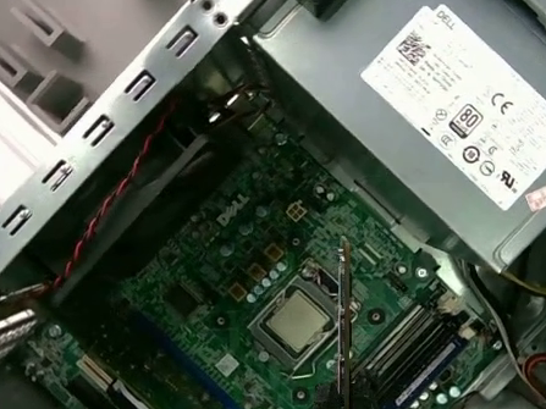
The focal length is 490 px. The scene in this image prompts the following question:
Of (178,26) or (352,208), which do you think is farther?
(352,208)

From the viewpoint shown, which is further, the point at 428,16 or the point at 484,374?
the point at 484,374

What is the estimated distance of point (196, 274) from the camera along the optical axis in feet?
1.102

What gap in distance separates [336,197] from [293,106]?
8.5 cm

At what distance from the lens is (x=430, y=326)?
315mm

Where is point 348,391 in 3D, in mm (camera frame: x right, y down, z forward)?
(24, 58, 147)

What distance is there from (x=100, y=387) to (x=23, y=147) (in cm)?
17.8

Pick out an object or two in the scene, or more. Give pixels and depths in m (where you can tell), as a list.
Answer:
- stick [342,319]
- processor socket [297,324]: 0.324 m

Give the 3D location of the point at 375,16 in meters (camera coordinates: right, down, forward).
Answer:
(0.040, -0.073, 0.185)

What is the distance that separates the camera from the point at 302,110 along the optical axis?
246mm

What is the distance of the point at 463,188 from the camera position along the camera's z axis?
18.2cm

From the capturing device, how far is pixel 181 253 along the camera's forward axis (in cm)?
33.6

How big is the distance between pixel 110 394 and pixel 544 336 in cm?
28.3

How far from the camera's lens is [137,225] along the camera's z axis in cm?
22.0

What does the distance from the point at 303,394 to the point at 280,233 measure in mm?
112

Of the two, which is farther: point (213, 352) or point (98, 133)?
point (213, 352)

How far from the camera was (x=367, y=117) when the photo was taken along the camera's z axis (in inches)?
7.31

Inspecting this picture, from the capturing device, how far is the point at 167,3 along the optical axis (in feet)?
1.133
